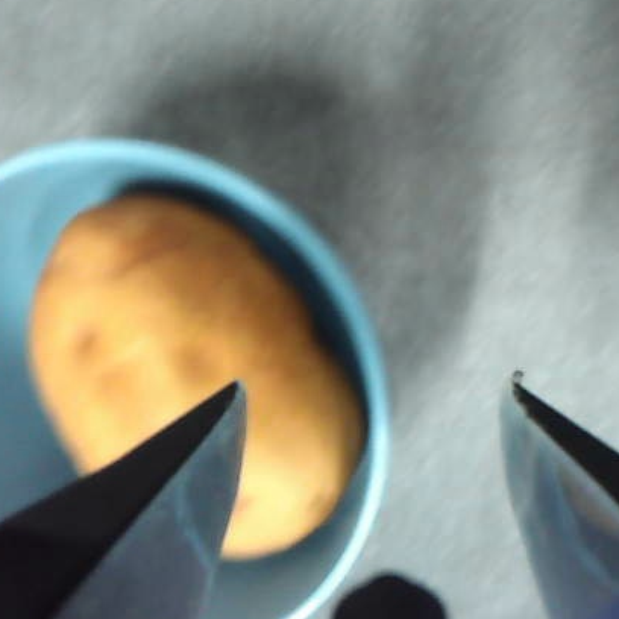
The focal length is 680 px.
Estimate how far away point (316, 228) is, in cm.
20.2
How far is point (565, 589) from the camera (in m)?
0.102
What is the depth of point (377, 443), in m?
0.161
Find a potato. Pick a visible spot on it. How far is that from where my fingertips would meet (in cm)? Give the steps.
Where the fingertips would meet: pixel (380, 398), depth ~ 13.4 cm
Potato: pixel (161, 307), depth ~ 15.2 cm
Forward = object depth - fingertip depth = 15.2 - 13.4 = 1.8 cm
Right of the fingertips ~ -4.9 cm
Down from the fingertips ~ -1.7 cm
Distance = sqrt(forward**2 + right**2 + down**2) = sqrt(1.8**2 + (-4.9)**2 + (-1.7)**2) = 5.5 cm
